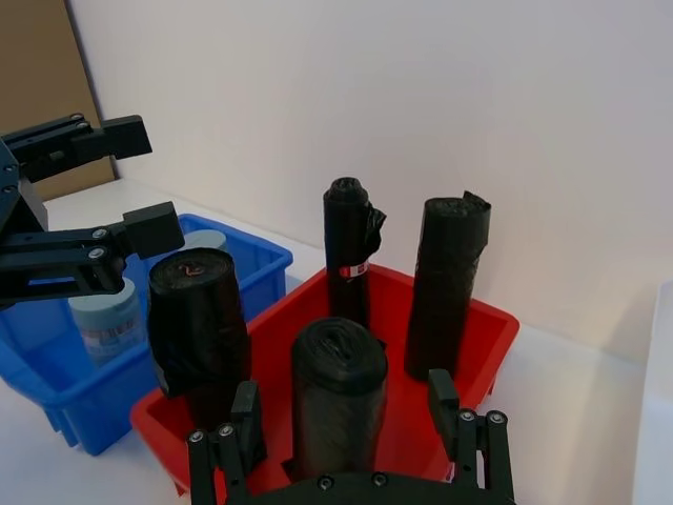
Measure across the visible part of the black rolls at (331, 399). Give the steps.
Actual size ≈ 4.0 cm
Endpoints: (292, 397), (385, 403)
Size in the image = √((385 − 292)² + (403 − 397)²) = 93 px
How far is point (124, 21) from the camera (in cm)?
60.4
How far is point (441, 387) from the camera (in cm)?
15.2
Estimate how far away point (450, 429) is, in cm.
14.0
